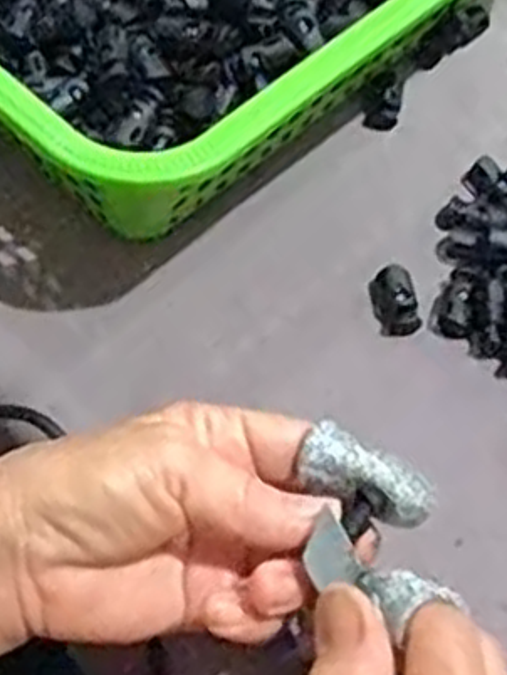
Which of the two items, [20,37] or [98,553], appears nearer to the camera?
[98,553]

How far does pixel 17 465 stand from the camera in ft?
1.072

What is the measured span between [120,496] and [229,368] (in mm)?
110

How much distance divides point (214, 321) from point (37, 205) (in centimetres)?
8.6

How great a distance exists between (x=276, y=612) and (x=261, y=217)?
7.20 inches

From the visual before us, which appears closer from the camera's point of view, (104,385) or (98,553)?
(98,553)

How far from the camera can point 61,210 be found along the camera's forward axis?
17.16 inches

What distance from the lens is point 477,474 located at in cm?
40.3

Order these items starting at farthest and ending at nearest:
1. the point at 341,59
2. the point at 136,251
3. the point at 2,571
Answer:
1. the point at 136,251
2. the point at 341,59
3. the point at 2,571

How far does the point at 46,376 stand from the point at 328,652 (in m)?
0.149

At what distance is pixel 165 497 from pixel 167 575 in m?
0.034

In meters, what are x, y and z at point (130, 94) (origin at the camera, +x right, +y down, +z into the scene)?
(-0.044, -0.087, 0.391)

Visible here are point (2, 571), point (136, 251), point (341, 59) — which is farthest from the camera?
point (136, 251)

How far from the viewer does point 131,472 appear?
0.319 meters

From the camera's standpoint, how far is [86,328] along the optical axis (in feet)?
1.355

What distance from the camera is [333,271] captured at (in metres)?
0.444

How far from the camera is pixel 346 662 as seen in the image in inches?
12.15

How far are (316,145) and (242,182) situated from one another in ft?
0.142

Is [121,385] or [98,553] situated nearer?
[98,553]

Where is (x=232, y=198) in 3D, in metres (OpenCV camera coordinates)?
(-0.009, -0.057, 0.451)

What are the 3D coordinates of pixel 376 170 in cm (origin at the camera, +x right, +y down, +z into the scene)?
(5.2, -7.2, 47.3)

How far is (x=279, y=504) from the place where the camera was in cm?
33.6

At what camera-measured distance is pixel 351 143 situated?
47.9 cm
